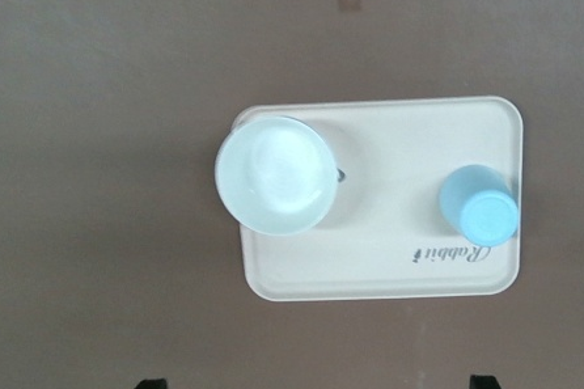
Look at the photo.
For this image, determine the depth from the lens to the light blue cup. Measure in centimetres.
About 46.8 cm.
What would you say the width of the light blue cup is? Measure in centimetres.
About 6.3 cm.
